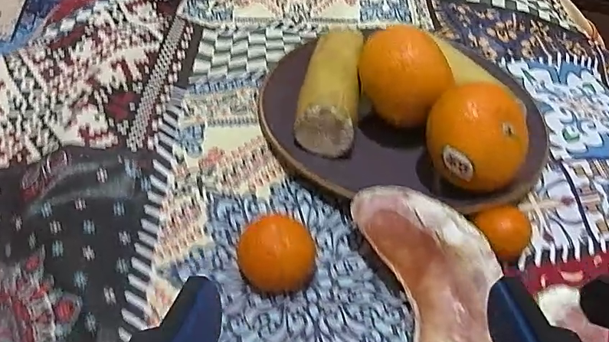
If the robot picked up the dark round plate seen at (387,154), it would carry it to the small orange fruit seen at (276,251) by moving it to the left in the frame.
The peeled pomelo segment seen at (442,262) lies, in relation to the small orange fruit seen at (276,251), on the right side of it in the image.
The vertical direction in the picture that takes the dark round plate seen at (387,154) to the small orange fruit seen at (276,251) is down.
